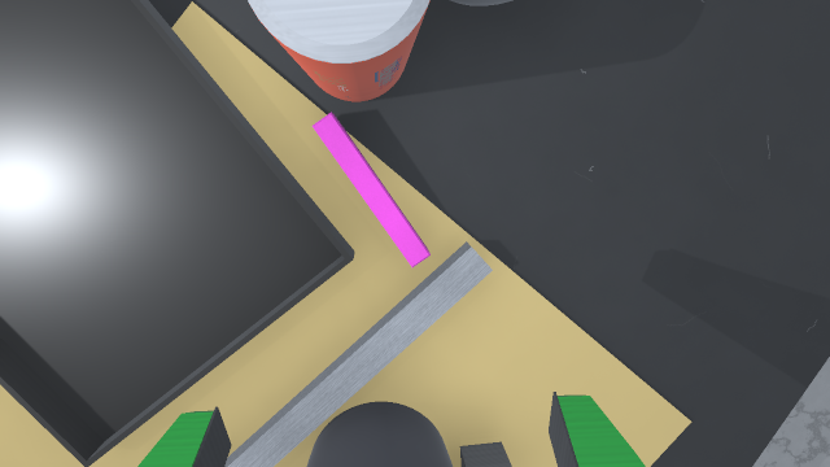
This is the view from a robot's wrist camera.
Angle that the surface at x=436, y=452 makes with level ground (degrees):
87°
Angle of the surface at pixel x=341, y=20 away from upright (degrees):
90°
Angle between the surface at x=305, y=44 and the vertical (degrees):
46°
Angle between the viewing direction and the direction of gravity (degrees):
10°
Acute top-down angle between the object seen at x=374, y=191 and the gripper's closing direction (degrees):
58°
